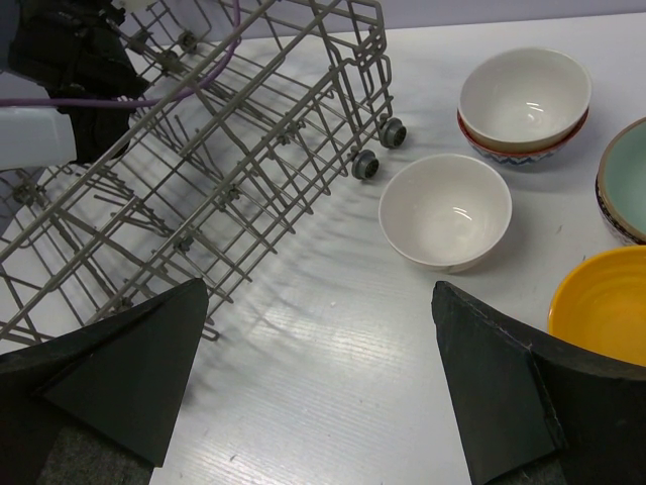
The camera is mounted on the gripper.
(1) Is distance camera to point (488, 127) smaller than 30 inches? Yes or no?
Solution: yes
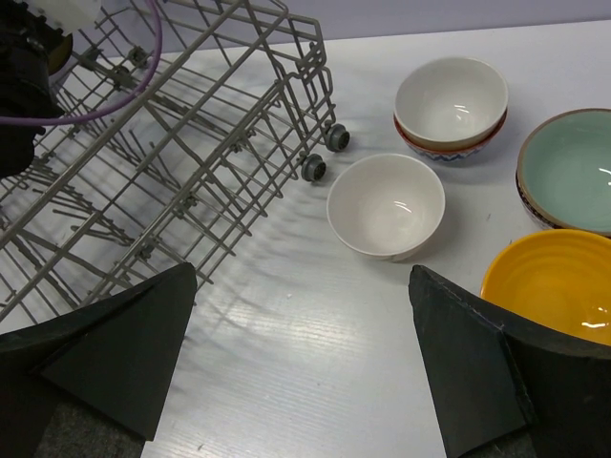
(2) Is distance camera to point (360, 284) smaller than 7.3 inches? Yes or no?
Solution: no
